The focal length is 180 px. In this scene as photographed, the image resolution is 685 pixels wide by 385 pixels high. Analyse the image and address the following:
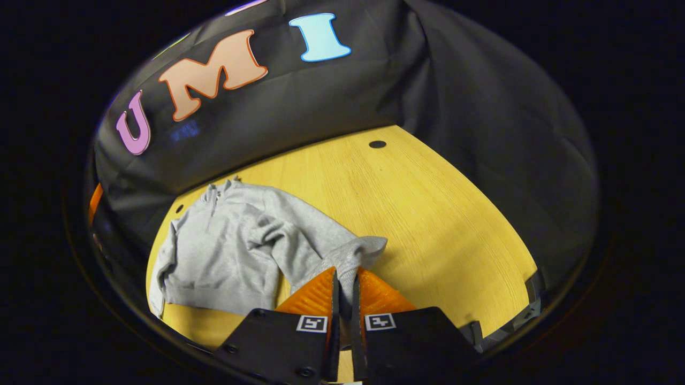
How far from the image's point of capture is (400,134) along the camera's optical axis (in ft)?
1.847

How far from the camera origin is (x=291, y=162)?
21.77 inches

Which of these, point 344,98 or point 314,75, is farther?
point 344,98

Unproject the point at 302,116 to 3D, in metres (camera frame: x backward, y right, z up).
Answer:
(-0.526, -0.139, 0.317)

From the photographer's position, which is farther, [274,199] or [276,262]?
[274,199]

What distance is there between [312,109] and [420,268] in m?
0.593

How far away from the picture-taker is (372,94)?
517 mm

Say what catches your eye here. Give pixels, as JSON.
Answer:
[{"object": "sleeve", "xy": [348, 256]}]

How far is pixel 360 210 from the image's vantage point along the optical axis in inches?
13.25

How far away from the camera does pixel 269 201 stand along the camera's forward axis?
0.373 metres

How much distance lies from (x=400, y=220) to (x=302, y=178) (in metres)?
0.288

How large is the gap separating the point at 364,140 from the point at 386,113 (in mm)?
176

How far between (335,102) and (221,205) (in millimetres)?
540

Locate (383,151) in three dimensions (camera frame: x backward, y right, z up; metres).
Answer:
(-0.487, 0.122, 0.153)

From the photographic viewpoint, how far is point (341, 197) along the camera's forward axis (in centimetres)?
37.6

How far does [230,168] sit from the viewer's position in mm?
593

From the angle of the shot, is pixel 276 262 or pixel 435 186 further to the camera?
pixel 435 186

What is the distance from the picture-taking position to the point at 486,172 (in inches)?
21.81
